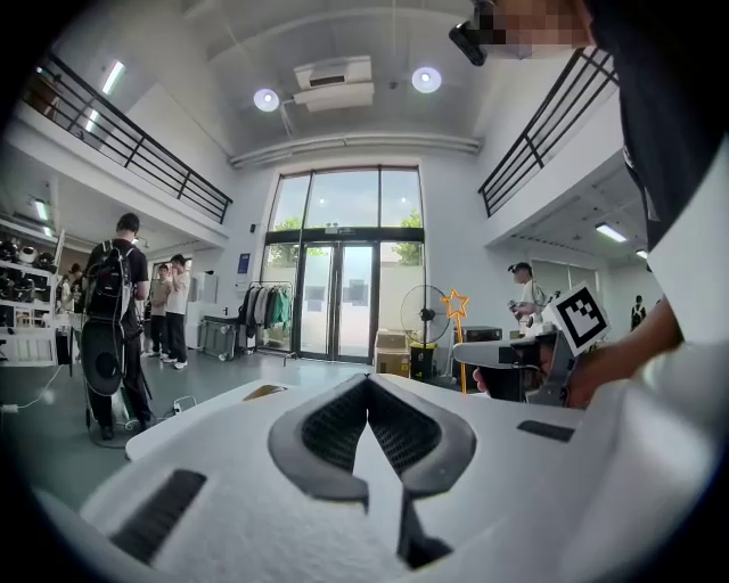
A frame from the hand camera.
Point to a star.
column 456, row 303
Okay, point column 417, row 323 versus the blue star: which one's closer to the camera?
I don't see a blue star.
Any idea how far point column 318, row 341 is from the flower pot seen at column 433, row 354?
I can't spot any flower pot.
